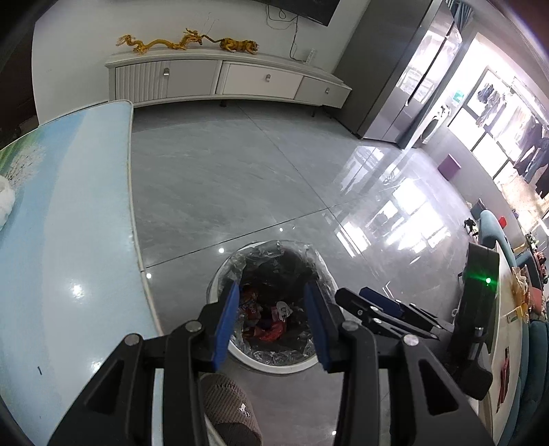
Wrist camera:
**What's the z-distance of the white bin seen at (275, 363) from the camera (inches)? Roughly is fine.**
It's roughly 12in from the lens.

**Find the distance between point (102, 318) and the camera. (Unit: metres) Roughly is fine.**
Roughly 0.10m.

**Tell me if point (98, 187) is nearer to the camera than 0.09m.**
No

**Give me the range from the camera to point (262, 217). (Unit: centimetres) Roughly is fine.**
Close to 80cm.

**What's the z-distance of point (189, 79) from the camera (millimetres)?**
I'd say 857mm.

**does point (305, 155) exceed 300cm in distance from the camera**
No

